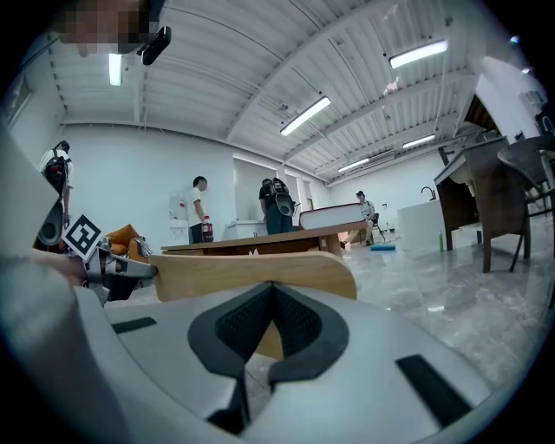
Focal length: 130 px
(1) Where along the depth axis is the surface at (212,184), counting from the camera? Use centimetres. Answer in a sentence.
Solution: The range from the camera to the surface at (212,184) is 244.8 cm.
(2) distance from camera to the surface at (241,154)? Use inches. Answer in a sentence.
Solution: Relative to the camera, the surface at (241,154) sits at a depth of 121.2 in.
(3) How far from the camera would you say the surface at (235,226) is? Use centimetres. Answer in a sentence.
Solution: From where the picture was taken, the surface at (235,226) is about 218.9 cm away.
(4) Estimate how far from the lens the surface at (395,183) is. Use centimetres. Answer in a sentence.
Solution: The distance from the camera to the surface at (395,183) is 361.1 cm.
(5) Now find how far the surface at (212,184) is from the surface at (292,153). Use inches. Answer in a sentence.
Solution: The segment joining the surface at (292,153) and the surface at (212,184) has a length of 98.2 in.
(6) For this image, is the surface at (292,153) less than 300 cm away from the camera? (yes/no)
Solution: No.
